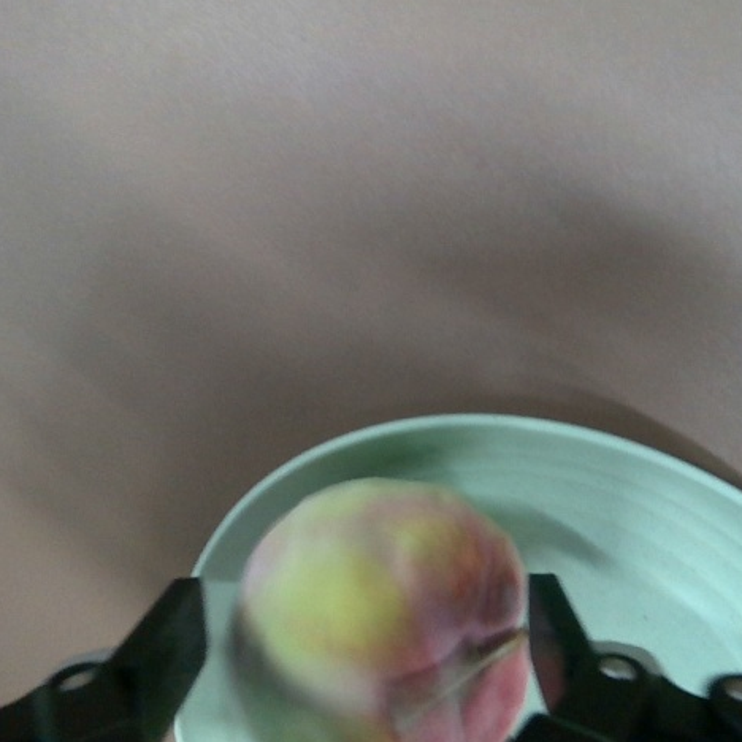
(1) If you want to line up with the pale green plate seen at 676,566, is it a left or a right move?
Options: left | right
Solution: right
(2) Depth to the pale green plate seen at 676,566, please.
Options: 160 mm | 520 mm | 288 mm | 939 mm
Solution: 160 mm
